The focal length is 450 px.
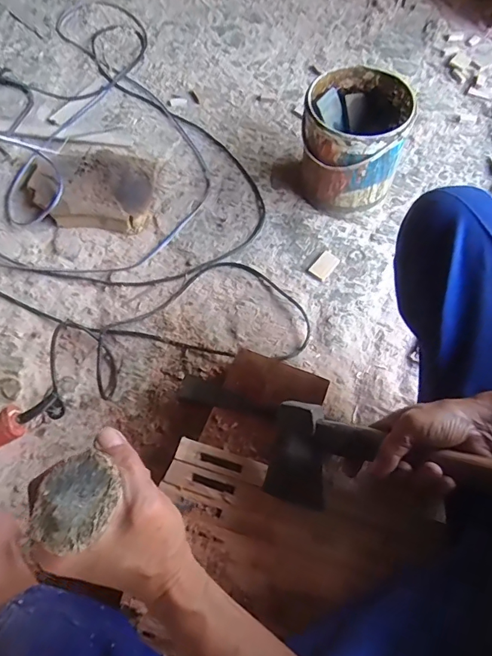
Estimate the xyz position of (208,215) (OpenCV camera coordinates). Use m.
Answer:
(-0.073, -0.219, 0.889)

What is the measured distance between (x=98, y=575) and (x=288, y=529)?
0.28 metres

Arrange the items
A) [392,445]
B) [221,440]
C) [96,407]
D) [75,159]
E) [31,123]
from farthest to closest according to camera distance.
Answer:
[31,123] → [75,159] → [96,407] → [221,440] → [392,445]

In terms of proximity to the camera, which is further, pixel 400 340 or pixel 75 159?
pixel 75 159

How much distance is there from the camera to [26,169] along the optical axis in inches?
37.30

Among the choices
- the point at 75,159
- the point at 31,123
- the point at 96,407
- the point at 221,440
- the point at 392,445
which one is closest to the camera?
the point at 392,445

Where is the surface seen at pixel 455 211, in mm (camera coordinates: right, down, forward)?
(230, -127, 480)

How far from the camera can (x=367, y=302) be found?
2.573 ft

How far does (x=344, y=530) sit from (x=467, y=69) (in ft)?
3.50

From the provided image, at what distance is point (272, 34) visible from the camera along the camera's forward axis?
1104mm

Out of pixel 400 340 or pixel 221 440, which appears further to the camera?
pixel 400 340

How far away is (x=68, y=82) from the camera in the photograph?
1052 mm

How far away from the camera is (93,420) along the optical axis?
0.73 metres

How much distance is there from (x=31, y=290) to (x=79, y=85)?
534 mm

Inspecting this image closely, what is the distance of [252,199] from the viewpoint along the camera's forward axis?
0.90 m

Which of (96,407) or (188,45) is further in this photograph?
(188,45)

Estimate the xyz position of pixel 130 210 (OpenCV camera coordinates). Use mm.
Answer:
(-218, -221, 863)

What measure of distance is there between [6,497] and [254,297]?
501 mm

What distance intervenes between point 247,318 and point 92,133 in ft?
1.78

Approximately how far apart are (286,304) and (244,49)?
686 mm

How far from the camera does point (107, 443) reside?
307 millimetres

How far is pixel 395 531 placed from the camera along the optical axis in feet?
1.66

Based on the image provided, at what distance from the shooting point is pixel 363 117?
2.710 ft
